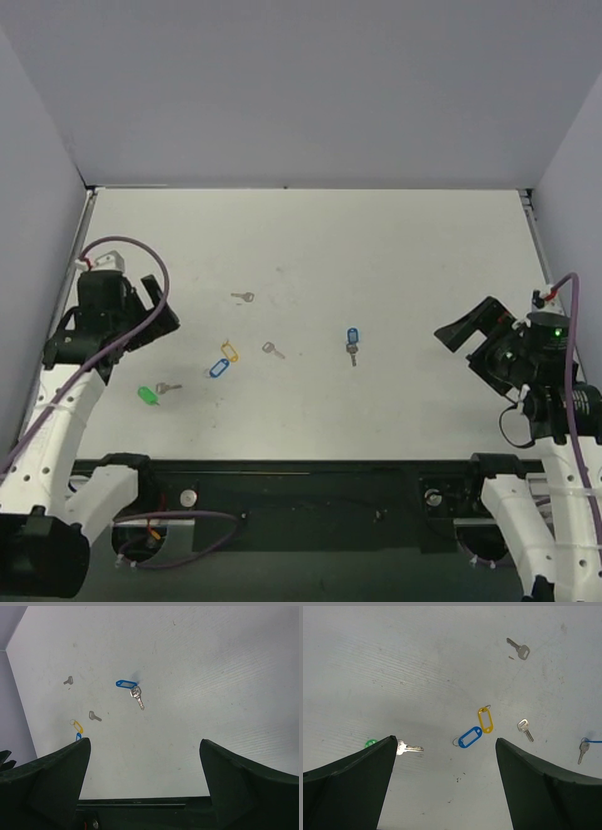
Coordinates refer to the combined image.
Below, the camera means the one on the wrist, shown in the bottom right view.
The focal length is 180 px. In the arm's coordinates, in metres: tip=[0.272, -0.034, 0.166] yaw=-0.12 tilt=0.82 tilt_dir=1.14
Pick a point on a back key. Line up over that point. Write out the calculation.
Back key: at (519, 649)
Where the gripper would land: (420, 720)
Error right in the image ≈ 0.177 m
Error up in the image ≈ 0.124 m
Image right, in the arm's axes = (cos(yaw), sin(yaw)) = (cos(-0.12), sin(-0.12)) = (0.993, -0.120)
Image up, in the arm's axes = (-sin(yaw), cos(yaw)) = (0.120, 0.993)
Move = error right × image right + error up × image up = 0.177 × (0.993, -0.120) + 0.124 × (0.120, 0.993) = (0.191, 0.102) m
New position = tip + move = (0.272, -0.034) + (0.191, 0.102) = (0.463, 0.068) m
Distance to move = √(0.191² + 0.102²) = 0.217 m
Lined up before moving (within 0.02 m)? 0.217 ≥ 0.02, so no
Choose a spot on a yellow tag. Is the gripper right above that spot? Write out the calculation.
Yellow tag: at (485, 720)
Where the gripper would land: (420, 720)
Error right in the image ≈ 0.116 m
Error up in the image ≈ -0.002 m
Image right, in the arm's axes = (cos(yaw), sin(yaw)) = (cos(-0.12), sin(-0.12)) = (0.993, -0.120)
Image up, in the arm's axes = (-sin(yaw), cos(yaw)) = (0.120, 0.993)
Move = error right × image right + error up × image up = 0.116 × (0.993, -0.120) + (-0.002) × (0.120, 0.993) = (0.115, -0.016) m
New position = tip + move = (0.272, -0.034) + (0.115, -0.016) = (0.387, -0.050) m
Distance to move = √(0.115² + (-0.016)²) = 0.116 m
Lined up (within 0.02 m)? 0.116 ≥ 0.02, so no
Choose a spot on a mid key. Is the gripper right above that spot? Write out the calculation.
Mid key: at (525, 730)
Where the gripper would land: (420, 720)
Error right in the image ≈ 0.204 m
Error up in the image ≈ -0.025 m
Image right, in the arm's axes = (cos(yaw), sin(yaw)) = (cos(-0.12), sin(-0.12)) = (0.993, -0.120)
Image up, in the arm's axes = (-sin(yaw), cos(yaw)) = (0.120, 0.993)
Move = error right × image right + error up × image up = 0.204 × (0.993, -0.120) + (-0.025) × (0.120, 0.993) = (0.200, -0.049) m
New position = tip + move = (0.272, -0.034) + (0.200, -0.049) = (0.472, -0.083) m
Distance to move = √(0.200² + (-0.049)²) = 0.206 m
Lined up (within 0.02 m)? 0.206 ≥ 0.02, so no
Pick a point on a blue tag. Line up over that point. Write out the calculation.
Blue tag: at (470, 737)
Where the gripper would land: (420, 720)
Error right in the image ≈ 0.087 m
Error up in the image ≈ -0.032 m
Image right, in the arm's axes = (cos(yaw), sin(yaw)) = (cos(-0.12), sin(-0.12)) = (0.993, -0.120)
Image up, in the arm's axes = (-sin(yaw), cos(yaw)) = (0.120, 0.993)
Move = error right × image right + error up × image up = 0.087 × (0.993, -0.120) + (-0.032) × (0.120, 0.993) = (0.083, -0.042) m
New position = tip + move = (0.272, -0.034) + (0.083, -0.042) = (0.355, -0.076) m
Distance to move = √(0.083² + (-0.042)²) = 0.093 m
Lined up before moving (within 0.02 m)? 0.093 ≥ 0.02, so no
